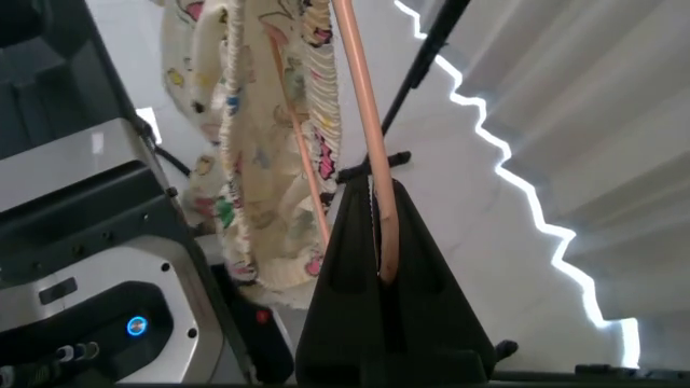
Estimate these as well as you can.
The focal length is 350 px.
So how far is the point at (108, 175) from the point at (356, 139)? Give it in m. A rough figure will do.
=> 1.1 m.
In this image, which is closer: the point at (170, 280) or the point at (515, 136)?
=> The point at (170, 280).
the depth at the point at (390, 96)? Give it in m. A rough figure will do.
=> 1.4 m.
